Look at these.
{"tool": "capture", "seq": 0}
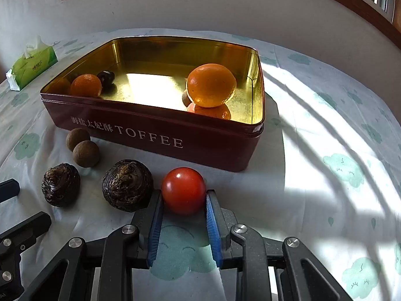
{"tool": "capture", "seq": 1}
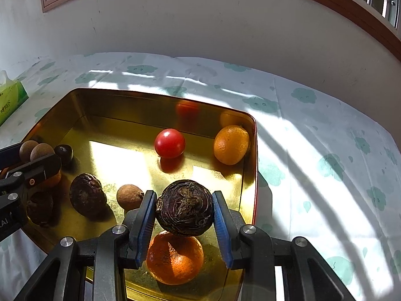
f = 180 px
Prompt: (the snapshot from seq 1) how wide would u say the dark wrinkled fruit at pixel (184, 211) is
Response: I'd say 1.4 in.

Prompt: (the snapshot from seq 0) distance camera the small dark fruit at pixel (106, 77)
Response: Estimated at 8.5 in.

